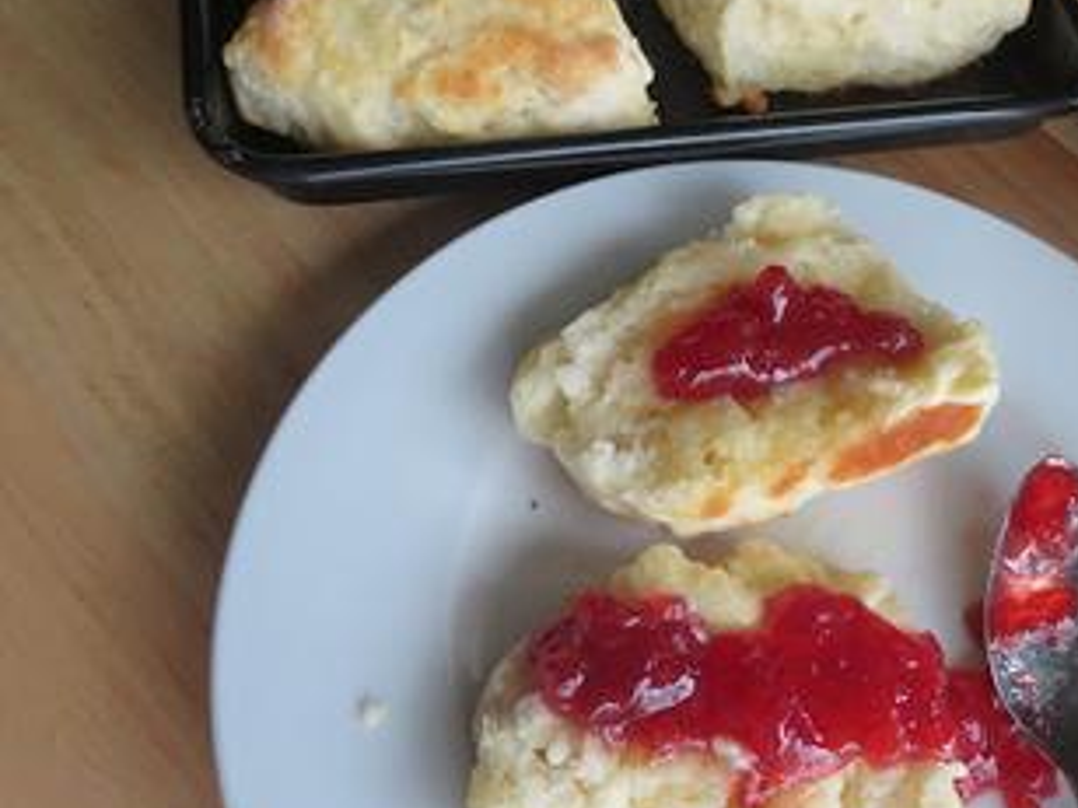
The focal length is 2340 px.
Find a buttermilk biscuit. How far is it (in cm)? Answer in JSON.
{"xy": [691, 792], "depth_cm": 43.1}
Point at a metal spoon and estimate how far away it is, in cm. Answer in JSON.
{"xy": [1069, 655], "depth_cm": 46.5}
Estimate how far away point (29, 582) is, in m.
0.454
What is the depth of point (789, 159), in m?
0.530
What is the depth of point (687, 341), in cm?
47.5
